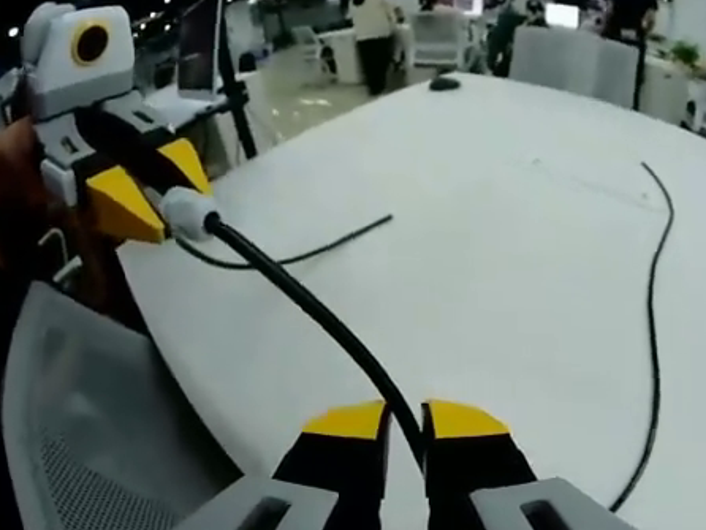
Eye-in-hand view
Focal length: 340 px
Q1. I want to know how far the gland near (187,214) is from the camera. Use m. A rough figure will do.
A1. I'd estimate 0.12m.

Q2. Depth estimate for the surface at (626,459), please. Use m. A rough figure will do.
A2. 0.16m, roughly.

Q3. In the actual world, the gland near (187,214) is how far from the surface at (576,375), in m? A rough figure will do.
A3. approx 0.31m

Q4. What's nearer the camera in this picture, the surface at (524,152) or the surface at (271,459)?
A4. Should be the surface at (271,459).

